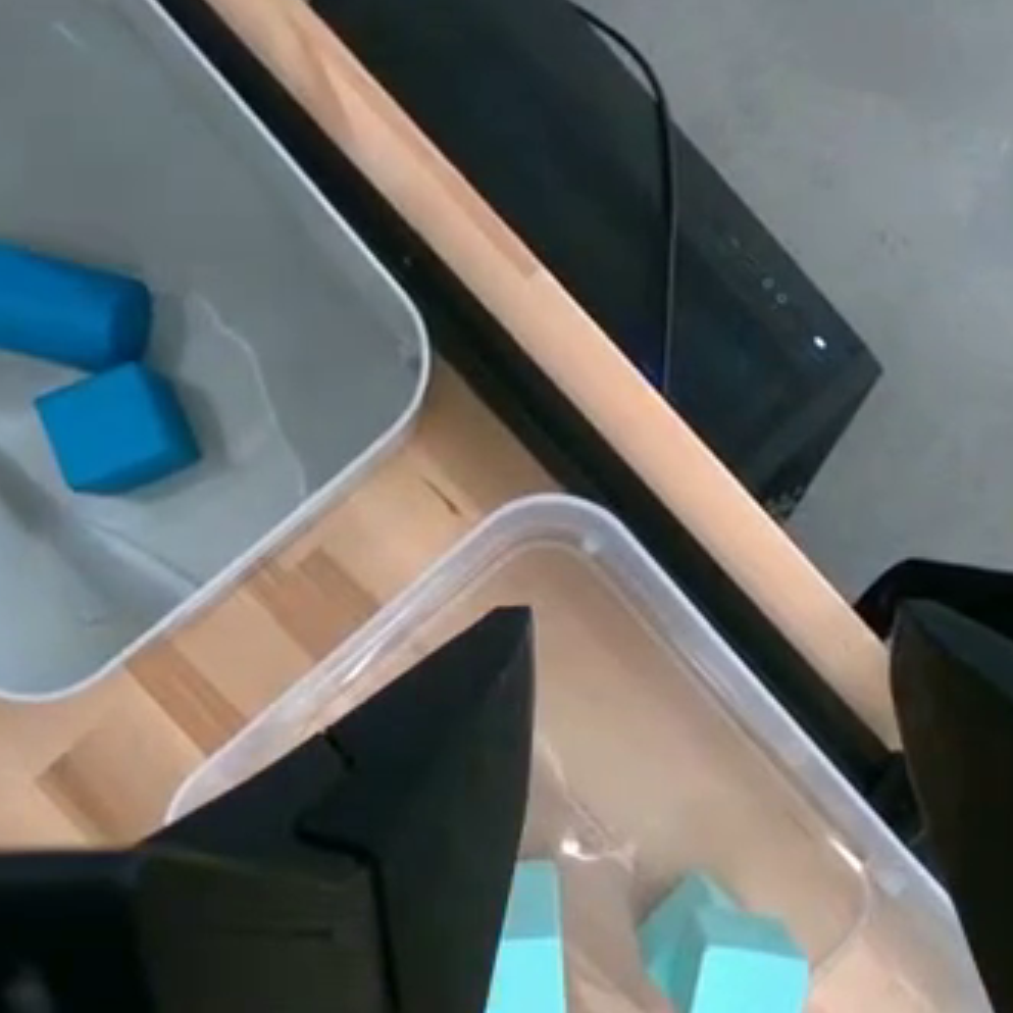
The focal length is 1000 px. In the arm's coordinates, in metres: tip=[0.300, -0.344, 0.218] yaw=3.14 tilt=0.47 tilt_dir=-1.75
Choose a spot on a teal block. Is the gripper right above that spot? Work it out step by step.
Teal block: at (527, 977)
Spot straight below the gripper: (605, 597)
Offset right in the picture ≈ -0.024 m
Offset up in the picture ≈ -0.098 m
Picture right, in the arm's axes = (cos(yaw), sin(yaw)) = (cos(3.14), sin(3.14)) = (-1.000, 0.002)
Picture up, in the arm's axes = (-sin(yaw), cos(yaw)) = (-0.002, -1.000)
Move = offset right * picture right + offset up * picture up = -0.024 * (-1.000, 0.002) + (-0.098) * (-0.002, -1.000) = (0.024, 0.098) m
Target = tip + move = (0.300, -0.344) + (0.024, 0.098) = (0.324, -0.246) m
Distance to move = sqrt(0.024^2 + 0.098^2) = 0.101 m
Lined up (within 0.02 m)? 0.101 >= 0.02, so no
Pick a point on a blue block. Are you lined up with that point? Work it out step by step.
Blue block: at (16, 301)
Spot straight below the gripper: (605, 597)
Offset right in the picture ≈ -0.175 m
Offset up in the picture ≈ 0.087 m
Picture right, in the arm's axes = (cos(yaw), sin(yaw)) = (cos(3.14), sin(3.14)) = (-1.000, 0.002)
Picture up, in the arm's axes = (-sin(yaw), cos(yaw)) = (-0.002, -1.000)
Move = offset right * picture right + offset up * picture up = -0.175 * (-1.000, 0.002) + 0.087 * (-0.002, -1.000) = (0.175, -0.087) m
Target = tip + move = (0.300, -0.344) + (0.175, -0.087) = (0.475, -0.431) m
Distance to move = sqrt(0.175^2 + (-0.087)^2) = 0.195 m
Lined up (within 0.02 m)? 0.195 >= 0.02, so no
